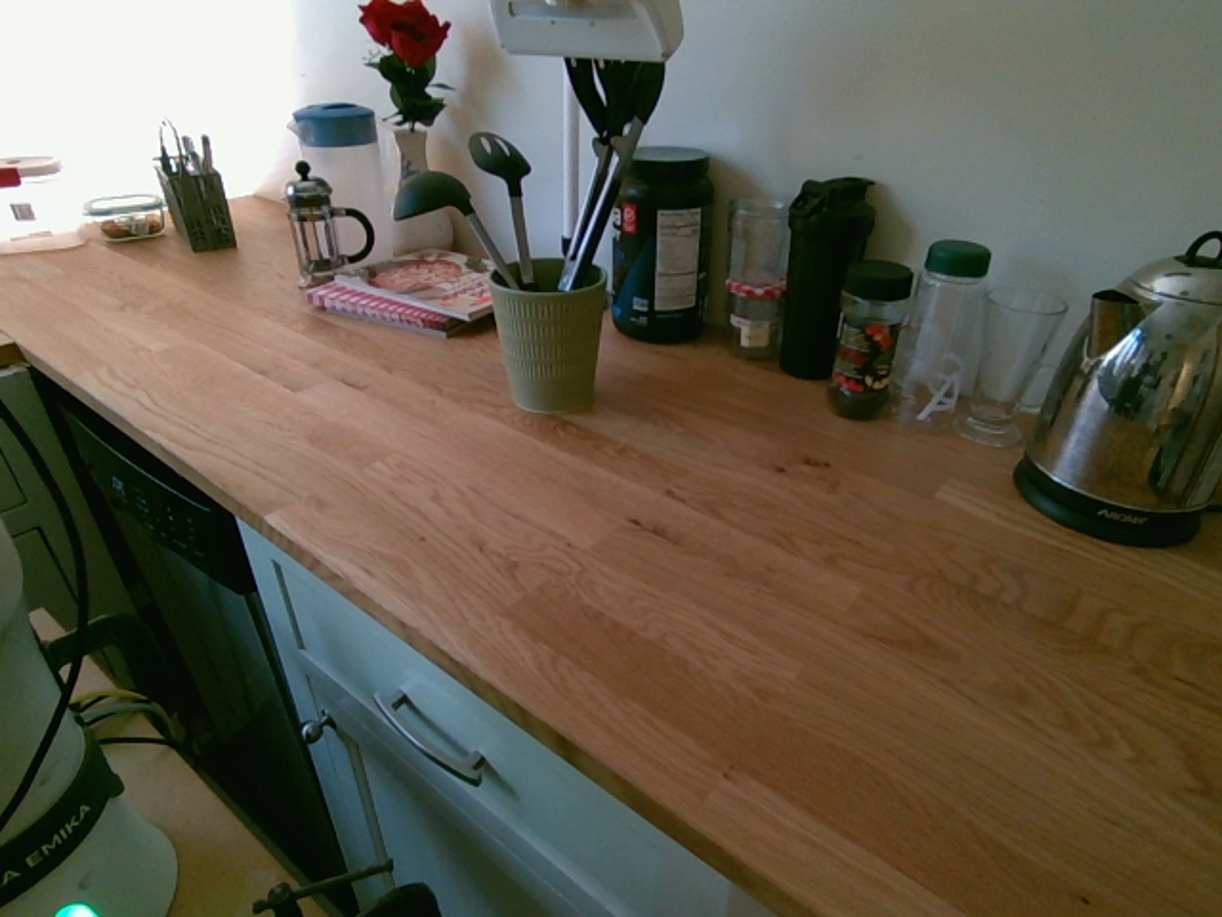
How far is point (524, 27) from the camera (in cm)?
74.8
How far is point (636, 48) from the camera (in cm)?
70.6
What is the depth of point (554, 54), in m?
0.756
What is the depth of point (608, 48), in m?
0.721
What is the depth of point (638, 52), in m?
0.709
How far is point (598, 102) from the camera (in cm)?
78.5
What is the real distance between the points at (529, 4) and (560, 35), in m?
0.039
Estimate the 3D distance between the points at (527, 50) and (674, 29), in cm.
16.4
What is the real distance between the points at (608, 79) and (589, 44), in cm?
3.9
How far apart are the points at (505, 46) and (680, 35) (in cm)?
19.2
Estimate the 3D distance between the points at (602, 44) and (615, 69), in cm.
4.2
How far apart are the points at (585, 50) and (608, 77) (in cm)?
3.4
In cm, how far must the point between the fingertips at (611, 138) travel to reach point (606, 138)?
0.8
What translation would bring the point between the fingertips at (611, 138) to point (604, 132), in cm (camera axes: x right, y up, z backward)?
-0.8, 0.2, 1.1
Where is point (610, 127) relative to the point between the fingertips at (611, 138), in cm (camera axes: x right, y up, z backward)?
-0.2, 0.1, 2.6
